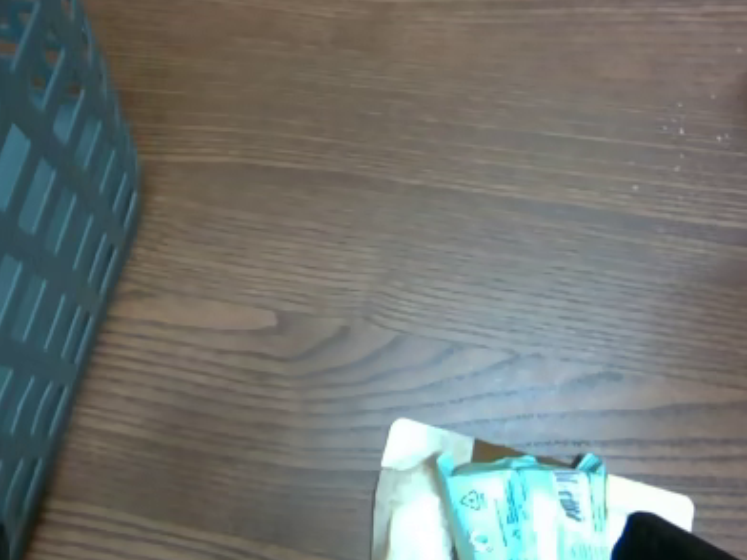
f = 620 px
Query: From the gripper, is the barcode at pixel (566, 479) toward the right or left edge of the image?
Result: right
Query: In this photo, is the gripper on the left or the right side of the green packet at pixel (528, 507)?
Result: left
